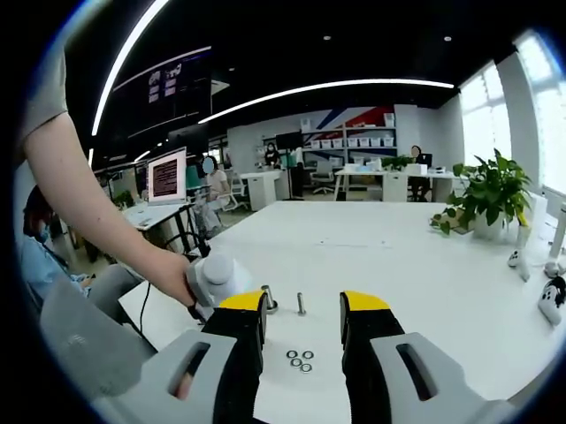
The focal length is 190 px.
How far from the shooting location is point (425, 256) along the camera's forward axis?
48.4 cm

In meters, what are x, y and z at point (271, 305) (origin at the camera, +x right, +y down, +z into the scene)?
(-0.058, 0.202, 0.359)

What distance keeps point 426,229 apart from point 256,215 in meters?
0.903

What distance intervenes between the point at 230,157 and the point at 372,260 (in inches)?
254.25

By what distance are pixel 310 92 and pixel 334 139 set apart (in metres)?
1.797

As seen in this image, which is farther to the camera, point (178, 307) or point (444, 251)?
point (444, 251)

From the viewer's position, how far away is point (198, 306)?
0.681ft

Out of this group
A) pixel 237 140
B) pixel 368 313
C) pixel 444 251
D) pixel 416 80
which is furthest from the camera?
pixel 237 140

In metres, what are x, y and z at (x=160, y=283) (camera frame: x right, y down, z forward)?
(-0.183, 0.097, 0.182)

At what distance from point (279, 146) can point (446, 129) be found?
4716 millimetres

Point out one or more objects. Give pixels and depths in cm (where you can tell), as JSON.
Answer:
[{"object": "leafy potted plant", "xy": [491, 199]}, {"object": "small washers", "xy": [296, 362], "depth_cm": 23.5}, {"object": "thin bolt", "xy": [301, 304], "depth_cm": 34.2}, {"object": "stud", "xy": [269, 298]}, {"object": "lit monitor", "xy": [166, 177], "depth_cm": 72.6}]

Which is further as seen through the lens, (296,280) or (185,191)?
(185,191)

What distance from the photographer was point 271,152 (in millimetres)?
5331

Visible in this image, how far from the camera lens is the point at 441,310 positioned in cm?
27.2

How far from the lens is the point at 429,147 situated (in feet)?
14.495

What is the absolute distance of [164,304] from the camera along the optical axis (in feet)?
1.166

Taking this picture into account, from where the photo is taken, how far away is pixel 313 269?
0.515 metres

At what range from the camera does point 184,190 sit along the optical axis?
696 millimetres
